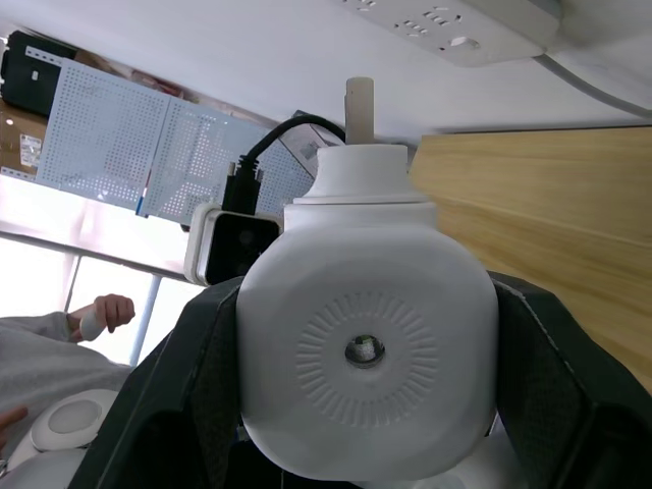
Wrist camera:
closest to cam between pixel (21, 339) and pixel (125, 399)?
A. pixel (21, 339)
B. pixel (125, 399)
=> B.
What is the distance between the camera and pixel (587, 133)?
A. 854 millimetres
B. 401 millimetres
=> B.
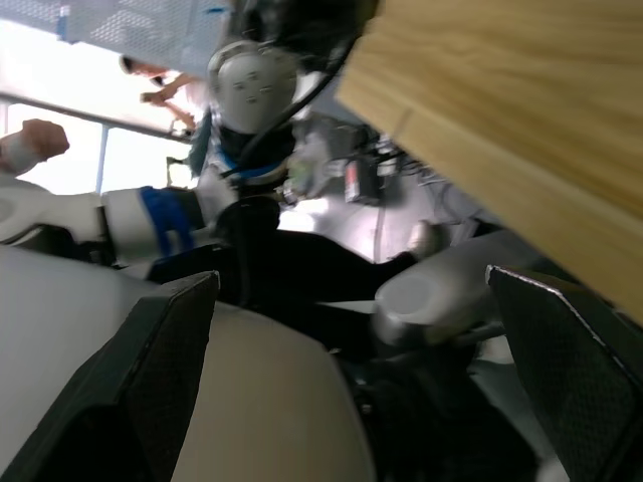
closest to cam between pixel (496, 142) and pixel (437, 65)?
A. pixel (496, 142)
B. pixel (437, 65)
=> A.
What is the distance between the camera and pixel (493, 140)?
A. 365 millimetres
B. 186 millimetres
=> A.
